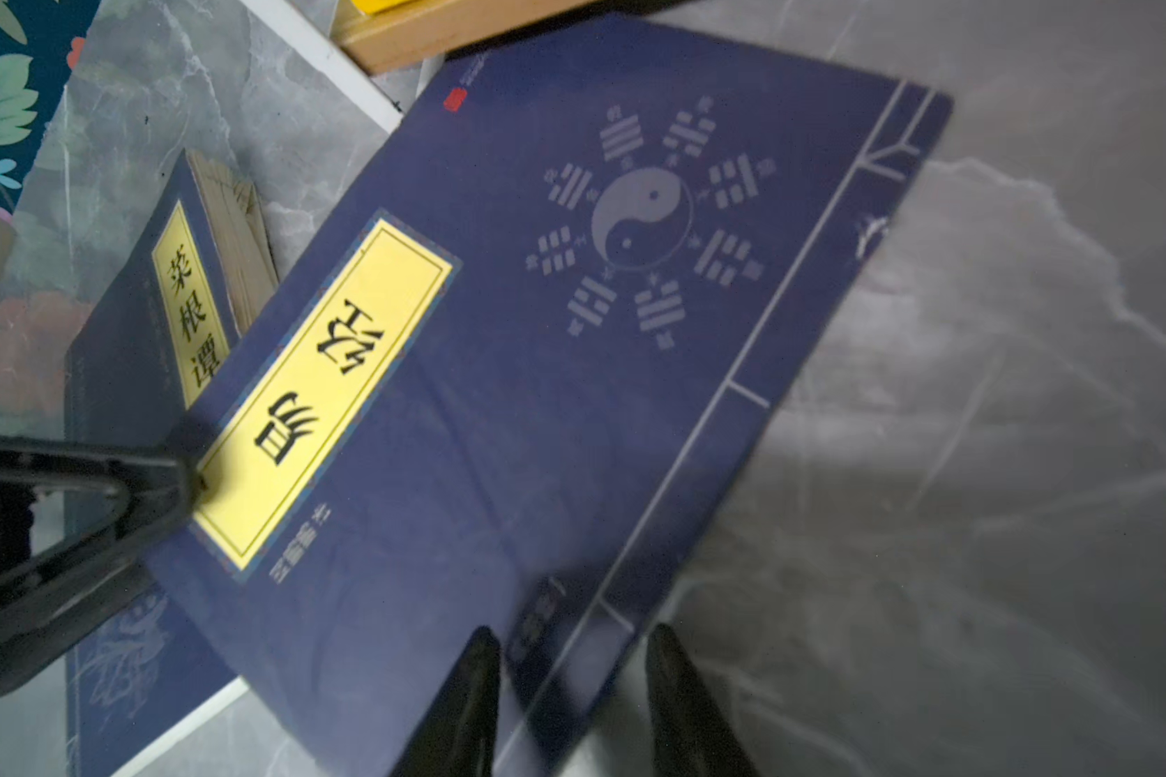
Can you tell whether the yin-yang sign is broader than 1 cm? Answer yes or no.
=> yes
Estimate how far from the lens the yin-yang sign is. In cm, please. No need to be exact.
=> 11 cm
